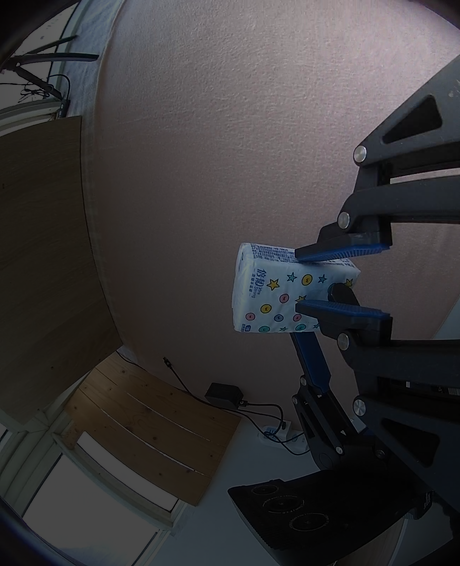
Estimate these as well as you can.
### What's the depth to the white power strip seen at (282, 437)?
40.3 cm

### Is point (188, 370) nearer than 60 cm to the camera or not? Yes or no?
yes

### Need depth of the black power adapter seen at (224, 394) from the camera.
39.8 cm

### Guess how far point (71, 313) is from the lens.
34.8 cm

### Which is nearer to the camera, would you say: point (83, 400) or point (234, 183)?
point (234, 183)

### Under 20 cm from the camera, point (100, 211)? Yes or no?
no

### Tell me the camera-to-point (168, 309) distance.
35.2 cm

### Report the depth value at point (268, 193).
19.8 cm

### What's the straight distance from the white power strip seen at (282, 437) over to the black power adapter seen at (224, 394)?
18.0 cm

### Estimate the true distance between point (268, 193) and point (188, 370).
40.0 cm

